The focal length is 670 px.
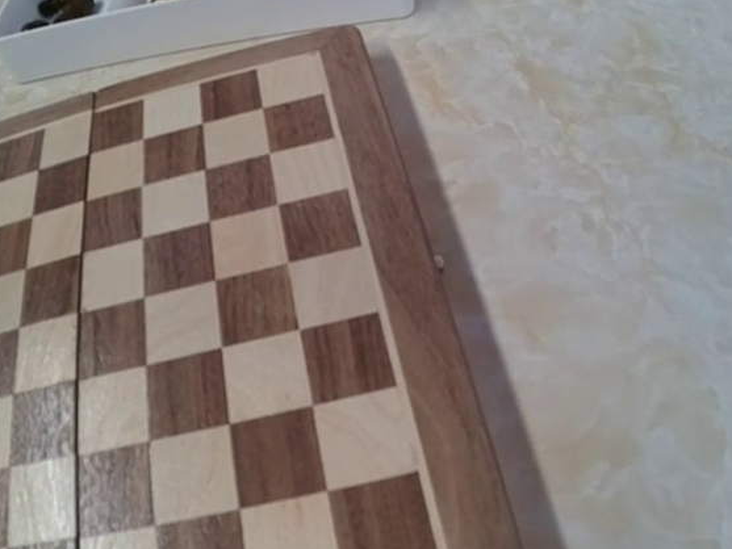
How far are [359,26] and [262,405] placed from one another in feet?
0.798

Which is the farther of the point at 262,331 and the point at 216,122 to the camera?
the point at 216,122

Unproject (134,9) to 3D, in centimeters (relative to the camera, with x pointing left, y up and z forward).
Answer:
(13.2, 15.2, 35.7)

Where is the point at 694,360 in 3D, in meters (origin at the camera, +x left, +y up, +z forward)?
(-0.127, -0.033, 0.244)

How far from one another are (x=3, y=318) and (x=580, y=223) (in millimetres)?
252

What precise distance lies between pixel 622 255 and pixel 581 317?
36mm

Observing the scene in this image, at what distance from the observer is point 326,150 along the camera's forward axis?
0.292 m

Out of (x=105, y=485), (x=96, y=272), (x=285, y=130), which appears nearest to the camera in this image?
(x=105, y=485)

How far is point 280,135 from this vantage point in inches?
11.82

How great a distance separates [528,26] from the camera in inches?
14.20

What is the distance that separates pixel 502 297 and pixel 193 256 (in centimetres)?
12.7

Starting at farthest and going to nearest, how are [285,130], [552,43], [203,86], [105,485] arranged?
[552,43] > [203,86] > [285,130] > [105,485]

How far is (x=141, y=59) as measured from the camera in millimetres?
389

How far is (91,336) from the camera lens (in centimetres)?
25.3

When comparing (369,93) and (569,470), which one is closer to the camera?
(569,470)

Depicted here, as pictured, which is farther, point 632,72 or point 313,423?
point 632,72

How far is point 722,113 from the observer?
310 millimetres

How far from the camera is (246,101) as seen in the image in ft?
1.036

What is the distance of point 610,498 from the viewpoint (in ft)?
0.725

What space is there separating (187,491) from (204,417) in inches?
1.08

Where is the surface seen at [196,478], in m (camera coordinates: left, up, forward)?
(0.057, -0.069, 0.217)

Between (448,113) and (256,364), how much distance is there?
0.166 meters

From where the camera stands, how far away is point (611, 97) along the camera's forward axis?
324mm
